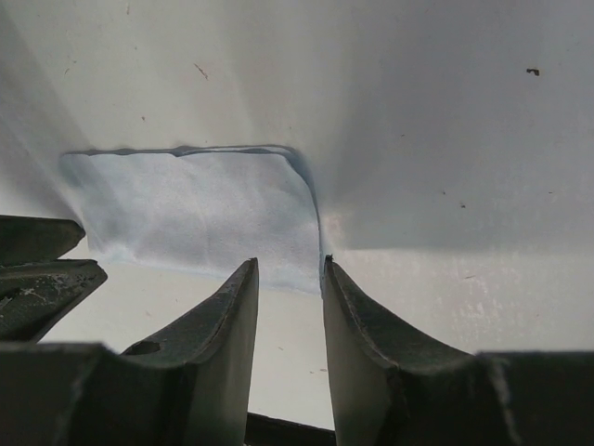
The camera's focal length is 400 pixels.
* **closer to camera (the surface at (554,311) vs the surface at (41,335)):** the surface at (554,311)
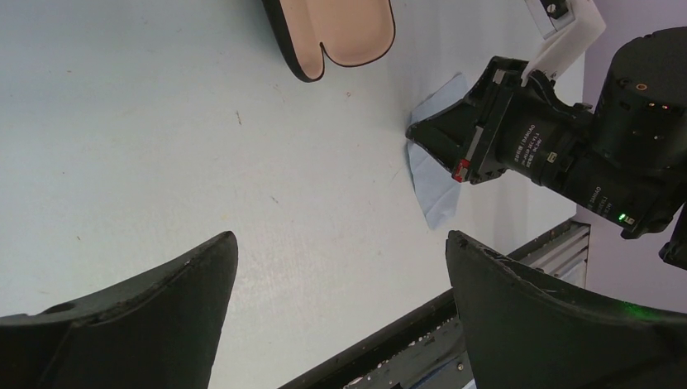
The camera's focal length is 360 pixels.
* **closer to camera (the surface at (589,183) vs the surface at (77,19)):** the surface at (77,19)
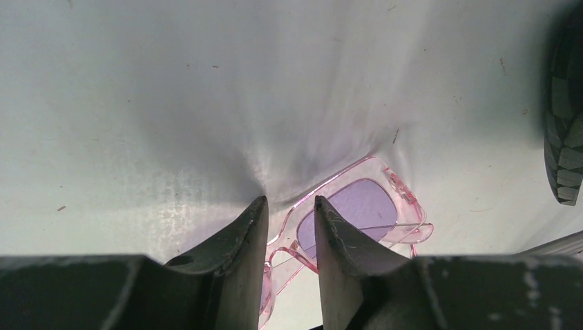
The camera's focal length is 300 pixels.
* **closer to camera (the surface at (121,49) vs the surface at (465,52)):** the surface at (121,49)
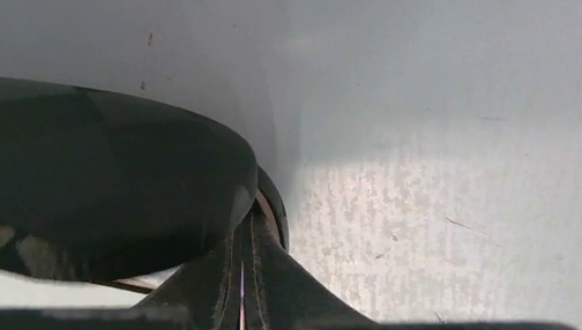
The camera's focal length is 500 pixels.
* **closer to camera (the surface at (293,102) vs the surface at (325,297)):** the surface at (325,297)
